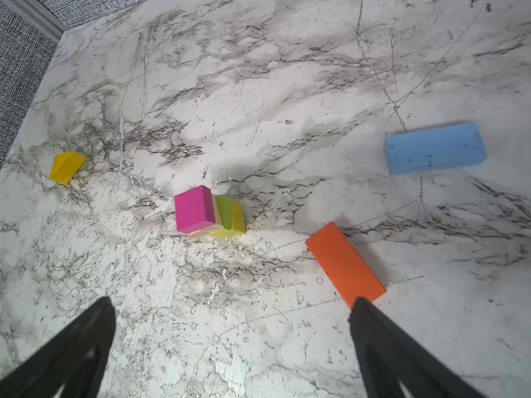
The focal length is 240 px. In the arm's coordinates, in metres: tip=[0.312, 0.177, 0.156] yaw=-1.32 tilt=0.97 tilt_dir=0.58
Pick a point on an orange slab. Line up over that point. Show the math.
Orange slab: pixel (350, 275)
Where the gripper would land: (301, 300)
Gap right in the picture ≈ 0.044 m
Gap up in the picture ≈ 0.017 m
Picture right, in the arm's axes = (cos(yaw), sin(yaw)) = (cos(-1.32), sin(-1.32)) = (0.248, -0.969)
Picture up, in the arm's axes = (-sin(yaw), cos(yaw)) = (0.969, 0.248)
Move = gap right · picture right + gap up · picture up = 0.044 · (0.248, -0.969) + 0.017 · (0.969, 0.248) = (0.027, -0.038) m
Target = tip + move = (0.312, 0.177) + (0.027, -0.038) = (0.339, 0.139) m
Length of the move = √(0.027² + (-0.038)²) = 0.047 m
Lined up already (within 0.02 m)? 0.047 ≥ 0.02, so no
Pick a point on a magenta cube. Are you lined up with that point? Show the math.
Magenta cube: pixel (196, 217)
Where the gripper would land: (301, 300)
Gap right in the picture ≈ -0.062 m
Gap up in the picture ≈ 0.058 m
Picture right, in the arm's axes = (cos(yaw), sin(yaw)) = (cos(-1.32), sin(-1.32)) = (0.248, -0.969)
Picture up, in the arm's axes = (-sin(yaw), cos(yaw)) = (0.969, 0.248)
Move = gap right · picture right + gap up · picture up = -0.062 · (0.248, -0.969) + 0.058 · (0.969, 0.248) = (0.041, 0.074) m
Target = tip + move = (0.312, 0.177) + (0.041, 0.074) = (0.353, 0.251) m
Length of the move = √(0.041² + 0.074²) = 0.085 m
Lined up (within 0.02 m)? 0.085 ≥ 0.02, so no
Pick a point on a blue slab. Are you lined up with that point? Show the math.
Blue slab: pixel (449, 146)
Where the gripper would land: (301, 300)
Gap right in the picture ≈ 0.130 m
Gap up in the picture ≈ 0.101 m
Picture right, in the arm's axes = (cos(yaw), sin(yaw)) = (cos(-1.32), sin(-1.32)) = (0.248, -0.969)
Picture up, in the arm's axes = (-sin(yaw), cos(yaw)) = (0.969, 0.248)
Move = gap right · picture right + gap up · picture up = 0.130 · (0.248, -0.969) + 0.101 · (0.969, 0.248) = (0.130, -0.101) m
Target = tip + move = (0.312, 0.177) + (0.130, -0.101) = (0.442, 0.076) m
Length of the move = √(0.130² + (-0.101)²) = 0.165 m
Lined up (within 0.02 m)? 0.165 ≥ 0.02, so no
